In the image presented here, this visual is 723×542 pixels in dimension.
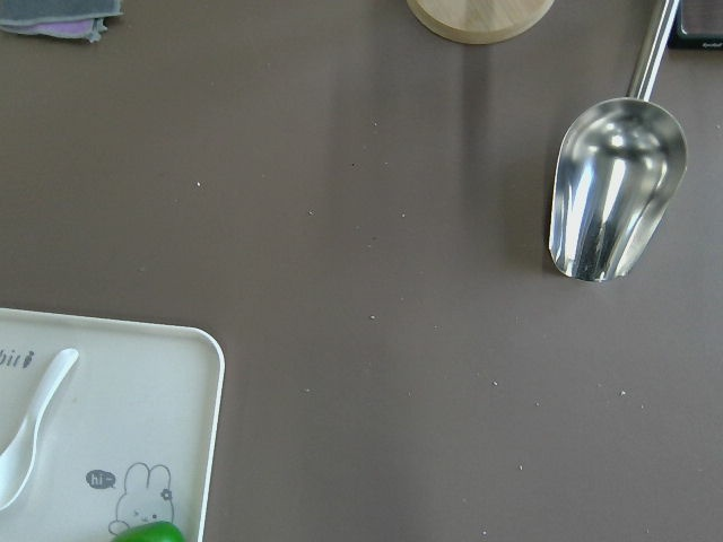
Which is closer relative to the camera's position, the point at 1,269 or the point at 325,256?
the point at 325,256

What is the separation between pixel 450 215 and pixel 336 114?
14.5 centimetres

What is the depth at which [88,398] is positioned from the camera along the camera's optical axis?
1.561ft

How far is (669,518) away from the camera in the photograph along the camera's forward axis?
408 millimetres

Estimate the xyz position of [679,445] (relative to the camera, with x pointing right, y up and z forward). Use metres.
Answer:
(0.252, -0.141, 0.415)

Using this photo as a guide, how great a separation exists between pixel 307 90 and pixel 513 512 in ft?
1.36

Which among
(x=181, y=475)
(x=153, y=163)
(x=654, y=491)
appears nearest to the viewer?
(x=654, y=491)

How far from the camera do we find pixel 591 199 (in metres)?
0.43

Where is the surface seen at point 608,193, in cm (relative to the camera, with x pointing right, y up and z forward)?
(20.2, 6.2, 43.1)

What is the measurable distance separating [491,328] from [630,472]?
15.6 cm

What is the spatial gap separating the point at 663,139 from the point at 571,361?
0.19 meters

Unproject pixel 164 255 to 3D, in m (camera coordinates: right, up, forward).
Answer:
(-0.187, 0.013, 0.492)

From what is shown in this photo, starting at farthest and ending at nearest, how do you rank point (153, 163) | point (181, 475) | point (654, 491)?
1. point (153, 163)
2. point (181, 475)
3. point (654, 491)

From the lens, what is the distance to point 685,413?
418mm

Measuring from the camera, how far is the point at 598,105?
422mm

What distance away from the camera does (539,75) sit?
1.567 feet

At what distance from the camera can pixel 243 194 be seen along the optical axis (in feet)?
1.62

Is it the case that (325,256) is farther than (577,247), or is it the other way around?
(325,256)

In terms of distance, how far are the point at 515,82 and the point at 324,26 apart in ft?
0.63

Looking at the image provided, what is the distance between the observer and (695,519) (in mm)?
405

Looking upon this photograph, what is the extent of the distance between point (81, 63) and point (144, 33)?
7.2cm

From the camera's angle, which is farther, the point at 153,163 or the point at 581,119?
the point at 153,163

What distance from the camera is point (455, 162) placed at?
0.47 m
